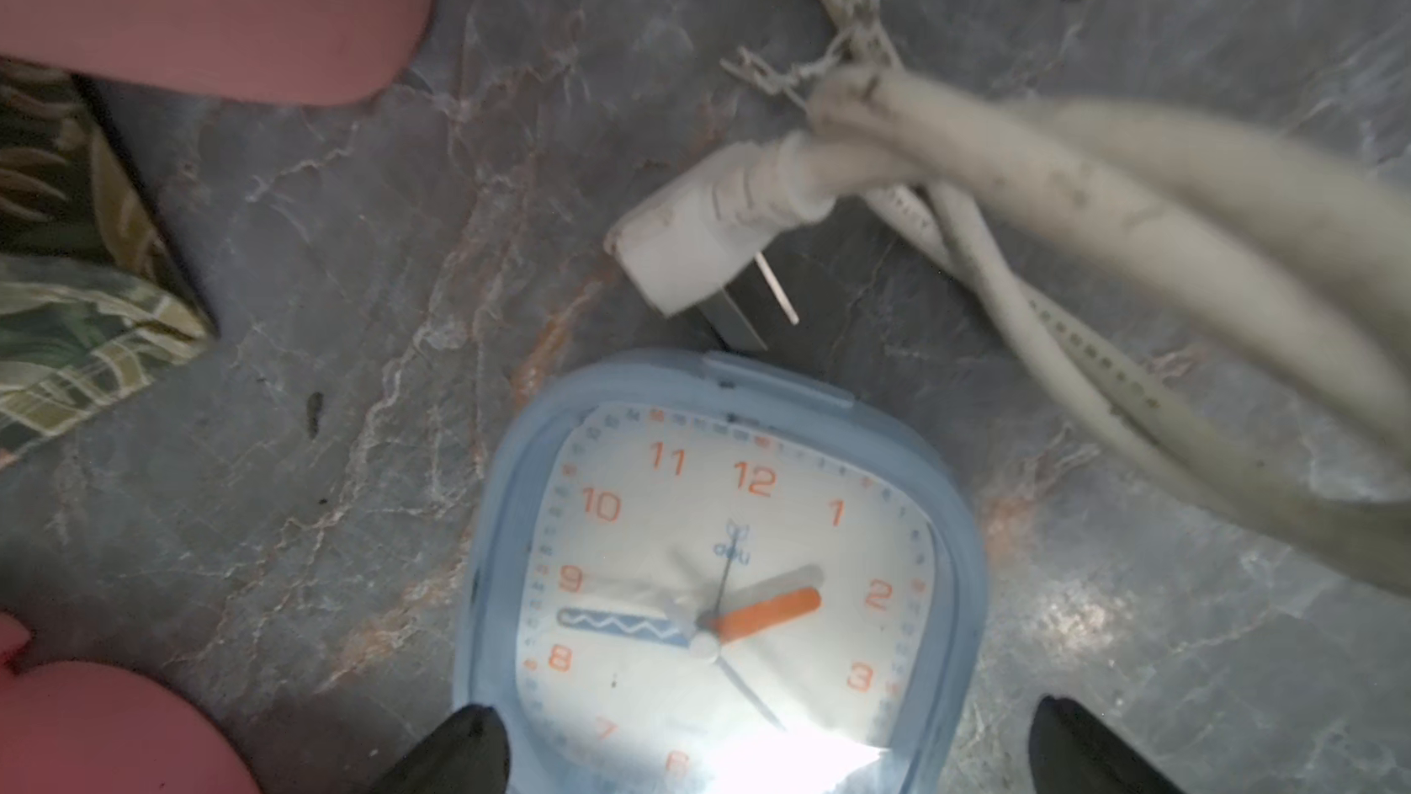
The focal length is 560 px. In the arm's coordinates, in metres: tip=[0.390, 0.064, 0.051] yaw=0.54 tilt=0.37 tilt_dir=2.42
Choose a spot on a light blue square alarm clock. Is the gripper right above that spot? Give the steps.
Light blue square alarm clock: at (726, 604)
Going straight down, the gripper lands at: (779, 689)
Gap right in the image ≈ -0.010 m
Gap up in the image ≈ 0.015 m
Image right, in the arm's axes = (cos(yaw), sin(yaw)) = (cos(0.54), sin(0.54)) = (0.858, 0.514)
Image up, in the arm's axes = (-sin(yaw), cos(yaw)) = (-0.514, 0.858)
Move = gap right * image right + gap up * image up = -0.010 * (0.858, 0.514) + 0.015 * (-0.514, 0.858) = (-0.016, 0.008) m
Goal = tip + move = (0.390, 0.064) + (-0.016, 0.008) = (0.374, 0.072) m
Length of the move = sqrt((-0.016)^2 + 0.008^2) = 0.018 m
Lined up (within 0.02 m)? 0.018 < 0.02, so yes
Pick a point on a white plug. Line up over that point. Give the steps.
White plug: at (686, 239)
Going straight down, the gripper lands at: (779, 689)
Gap right in the image ≈ -0.014 m
Gap up in the image ≈ 0.076 m
Image right, in the arm's axes = (cos(yaw), sin(yaw)) = (cos(0.54), sin(0.54)) = (0.858, 0.514)
Image up, in the arm's axes = (-sin(yaw), cos(yaw)) = (-0.514, 0.858)
Move = gap right * image right + gap up * image up = -0.014 * (0.858, 0.514) + 0.076 * (-0.514, 0.858) = (-0.051, 0.058) m
Goal = tip + move = (0.390, 0.064) + (-0.051, 0.058) = (0.339, 0.122) m
Length of the move = sqrt((-0.051)^2 + 0.058^2) = 0.077 m
Lined up to begin with (within 0.02 m)? 0.077 >= 0.02, so no
